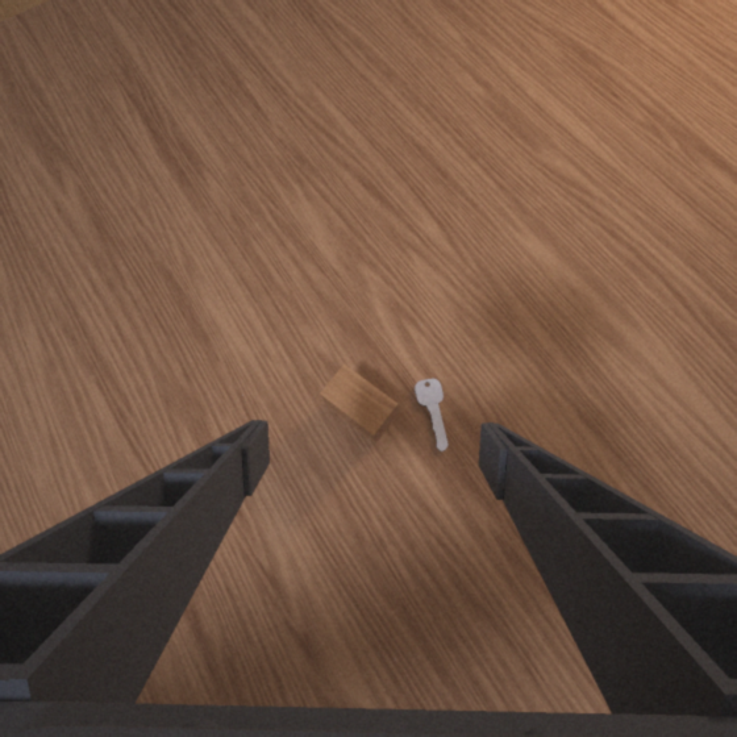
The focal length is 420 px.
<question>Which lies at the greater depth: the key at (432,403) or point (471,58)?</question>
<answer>Point (471,58), it's more distant.</answer>
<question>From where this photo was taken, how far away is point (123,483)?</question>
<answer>Roughly 0.29 metres from the viewpoint.</answer>
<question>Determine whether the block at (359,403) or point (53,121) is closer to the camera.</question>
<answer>The nearer one is the block at (359,403).</answer>
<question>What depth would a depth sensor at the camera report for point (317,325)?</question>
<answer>Its depth is about 0.32 metres.</answer>
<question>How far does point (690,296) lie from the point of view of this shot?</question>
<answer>The depth is 0.31 metres.</answer>
